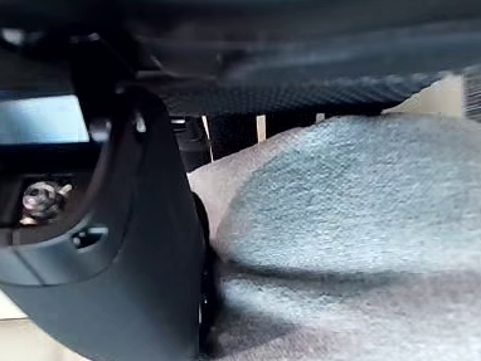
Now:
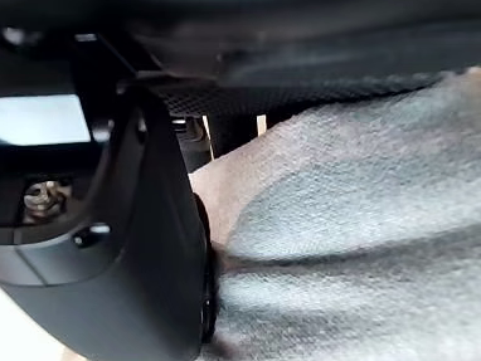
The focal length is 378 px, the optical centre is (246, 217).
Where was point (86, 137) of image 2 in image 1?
moved
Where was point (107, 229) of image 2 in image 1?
on the gripper
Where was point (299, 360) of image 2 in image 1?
moved
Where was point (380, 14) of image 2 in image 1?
on the gripper
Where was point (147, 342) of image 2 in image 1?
on the gripper
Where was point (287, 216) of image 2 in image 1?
moved
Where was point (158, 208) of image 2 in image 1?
on the gripper
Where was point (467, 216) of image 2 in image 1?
moved
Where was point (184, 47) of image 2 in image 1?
on the gripper
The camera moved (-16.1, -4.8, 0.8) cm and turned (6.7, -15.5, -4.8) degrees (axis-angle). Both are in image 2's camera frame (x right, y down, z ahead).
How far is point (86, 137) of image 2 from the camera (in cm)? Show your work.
Same point in image 1: it moved, so can't triangulate
Estimated depth: about 5.7 cm
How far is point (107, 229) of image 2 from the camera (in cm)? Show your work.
Same point in image 1: it moves with the camera, so can't triangulate
Estimated depth: about 5.4 cm
